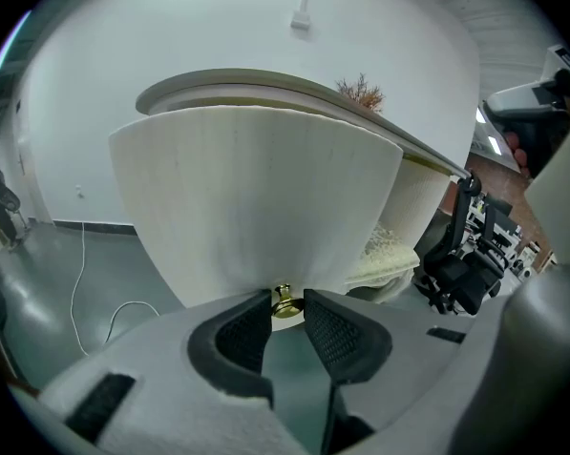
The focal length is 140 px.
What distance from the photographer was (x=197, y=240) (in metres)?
0.086

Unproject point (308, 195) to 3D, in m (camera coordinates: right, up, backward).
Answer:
(0.014, 0.020, -0.084)

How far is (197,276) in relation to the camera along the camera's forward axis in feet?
0.329

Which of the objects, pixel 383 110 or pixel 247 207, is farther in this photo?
pixel 383 110

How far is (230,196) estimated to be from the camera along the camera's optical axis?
7.5 cm

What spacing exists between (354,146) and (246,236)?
0.087m

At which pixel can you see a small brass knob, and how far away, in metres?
[285, 303], 0.101 metres

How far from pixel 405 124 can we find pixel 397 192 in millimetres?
618

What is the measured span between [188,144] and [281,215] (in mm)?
65

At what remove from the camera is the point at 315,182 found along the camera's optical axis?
0.082 m

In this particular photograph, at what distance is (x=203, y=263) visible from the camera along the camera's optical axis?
95 millimetres

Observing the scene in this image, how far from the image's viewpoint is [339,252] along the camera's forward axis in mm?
110

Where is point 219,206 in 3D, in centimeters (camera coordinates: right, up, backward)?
(-3.7, 1.2, -7.7)

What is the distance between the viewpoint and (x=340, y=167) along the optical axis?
8.1 centimetres

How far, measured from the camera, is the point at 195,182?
0.228 feet

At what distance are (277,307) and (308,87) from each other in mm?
218

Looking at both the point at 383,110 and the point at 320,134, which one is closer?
the point at 320,134
